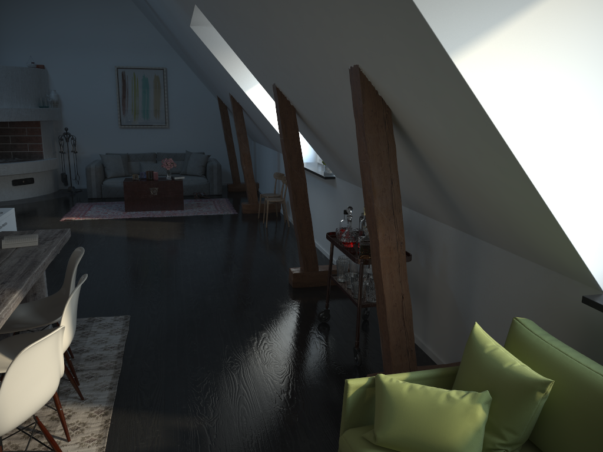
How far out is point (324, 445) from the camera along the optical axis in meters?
2.64

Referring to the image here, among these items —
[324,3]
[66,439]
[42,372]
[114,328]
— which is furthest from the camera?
[114,328]

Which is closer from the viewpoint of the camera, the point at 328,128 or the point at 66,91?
the point at 328,128

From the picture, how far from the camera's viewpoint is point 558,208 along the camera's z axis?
1.96 metres

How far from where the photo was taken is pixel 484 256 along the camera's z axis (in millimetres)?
2916

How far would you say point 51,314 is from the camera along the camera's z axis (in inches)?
126

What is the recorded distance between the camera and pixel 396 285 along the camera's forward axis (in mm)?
2801

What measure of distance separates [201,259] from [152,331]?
6.23ft

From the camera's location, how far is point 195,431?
274 centimetres

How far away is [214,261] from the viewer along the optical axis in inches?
227

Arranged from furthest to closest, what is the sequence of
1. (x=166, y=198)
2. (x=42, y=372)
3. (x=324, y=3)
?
(x=166, y=198) > (x=324, y=3) > (x=42, y=372)

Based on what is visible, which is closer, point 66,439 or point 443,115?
point 443,115

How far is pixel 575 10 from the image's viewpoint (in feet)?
5.92

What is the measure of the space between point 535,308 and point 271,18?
2176mm

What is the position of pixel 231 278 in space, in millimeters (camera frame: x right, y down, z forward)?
(-692, 523, 5178)

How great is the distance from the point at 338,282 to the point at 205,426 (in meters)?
1.46

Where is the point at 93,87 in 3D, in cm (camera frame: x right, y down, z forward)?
(-408, -272, 1024)

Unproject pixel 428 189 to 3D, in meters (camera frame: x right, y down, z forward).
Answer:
(0.74, -0.22, 3.06)

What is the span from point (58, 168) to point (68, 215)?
257 centimetres

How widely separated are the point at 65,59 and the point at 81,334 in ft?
25.9

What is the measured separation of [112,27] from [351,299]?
881 cm

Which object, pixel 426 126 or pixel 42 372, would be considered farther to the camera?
pixel 426 126

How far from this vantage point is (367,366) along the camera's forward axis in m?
3.44
